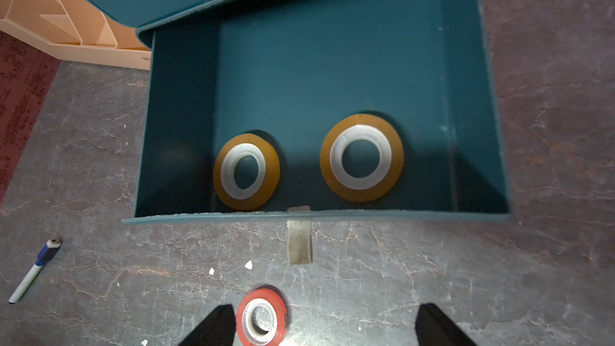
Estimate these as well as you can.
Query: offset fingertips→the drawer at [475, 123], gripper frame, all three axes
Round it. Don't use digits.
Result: Seven centimetres right, six centimetres up and five centimetres forward
